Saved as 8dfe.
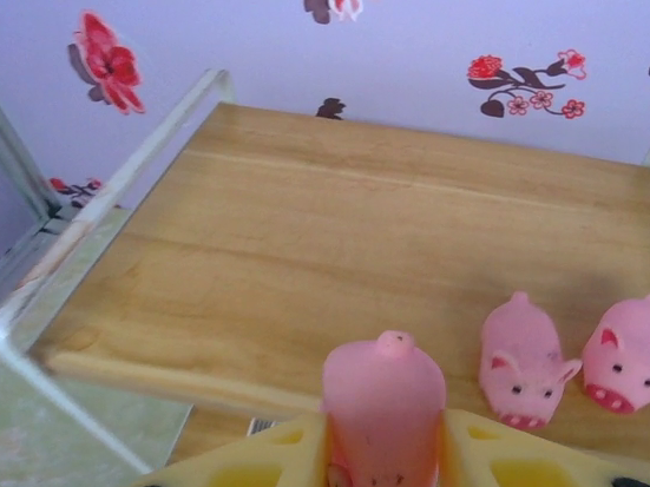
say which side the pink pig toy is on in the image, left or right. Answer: right
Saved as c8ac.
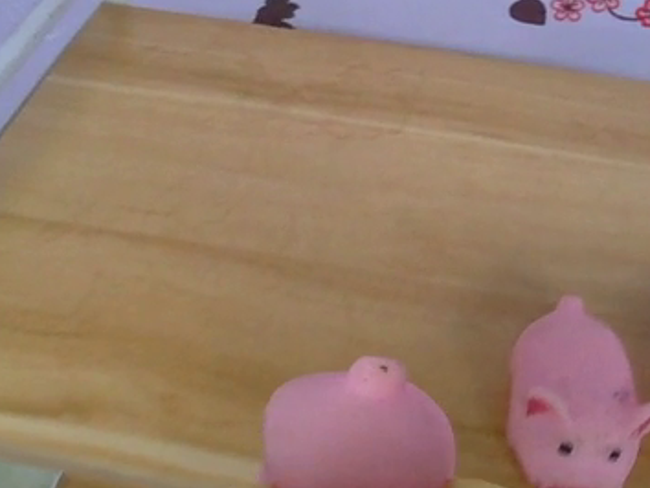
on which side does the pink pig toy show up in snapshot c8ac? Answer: right
